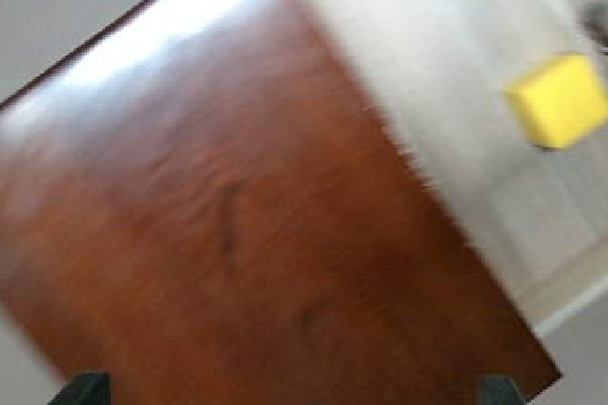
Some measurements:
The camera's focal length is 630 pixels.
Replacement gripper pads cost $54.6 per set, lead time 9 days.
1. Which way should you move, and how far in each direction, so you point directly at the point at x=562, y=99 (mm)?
Right by 169 millimetres / up by 76 millimetres
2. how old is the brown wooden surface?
Can't tell its age from a photo.
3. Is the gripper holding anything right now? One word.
No
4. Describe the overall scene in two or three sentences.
A glossy reddish-brown wooden surface fills most of the blurry, tilted view, with a bright glare near the top left. To its right is a pale greyish surface with a yellow block-like object on it, and part of a dark object shows at the top right edge. Two dark gripper tips poke in at the bottom.
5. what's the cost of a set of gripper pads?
$54.6 per set
